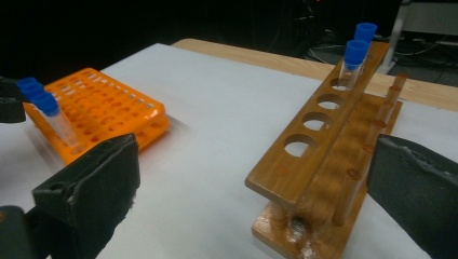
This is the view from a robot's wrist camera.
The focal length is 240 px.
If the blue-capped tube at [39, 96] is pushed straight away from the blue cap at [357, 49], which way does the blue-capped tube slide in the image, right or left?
Left.

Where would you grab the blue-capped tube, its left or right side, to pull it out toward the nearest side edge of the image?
Left.

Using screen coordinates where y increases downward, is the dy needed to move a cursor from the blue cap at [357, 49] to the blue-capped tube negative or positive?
Positive.

